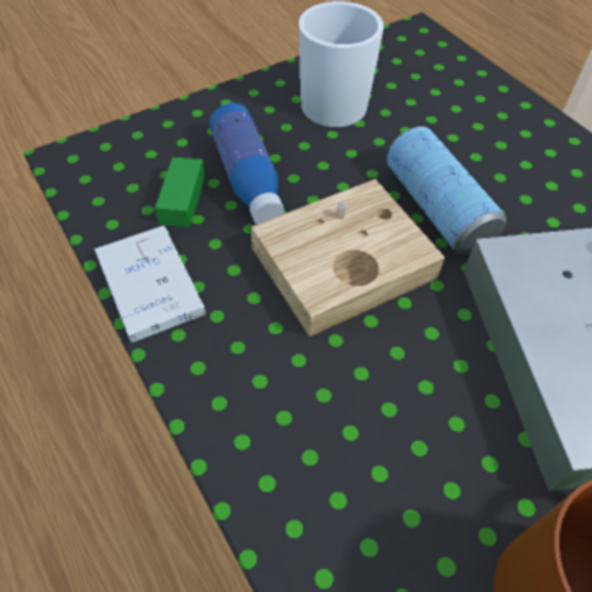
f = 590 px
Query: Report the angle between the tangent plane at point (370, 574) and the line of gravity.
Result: 90 degrees.
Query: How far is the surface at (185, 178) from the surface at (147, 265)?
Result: 106 mm.
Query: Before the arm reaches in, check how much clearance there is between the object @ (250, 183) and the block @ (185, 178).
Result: 20 mm.
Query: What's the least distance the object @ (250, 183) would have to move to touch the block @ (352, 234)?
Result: 10 mm.
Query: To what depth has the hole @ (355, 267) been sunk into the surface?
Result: 25 mm.
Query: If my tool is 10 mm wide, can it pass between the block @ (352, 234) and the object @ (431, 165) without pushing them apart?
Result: Yes.
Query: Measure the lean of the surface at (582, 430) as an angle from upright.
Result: 90 degrees.
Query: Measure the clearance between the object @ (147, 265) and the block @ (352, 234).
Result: 68 mm.
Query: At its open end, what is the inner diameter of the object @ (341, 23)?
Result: 76 mm.
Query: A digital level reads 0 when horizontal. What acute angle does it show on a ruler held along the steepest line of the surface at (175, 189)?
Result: 0 degrees.
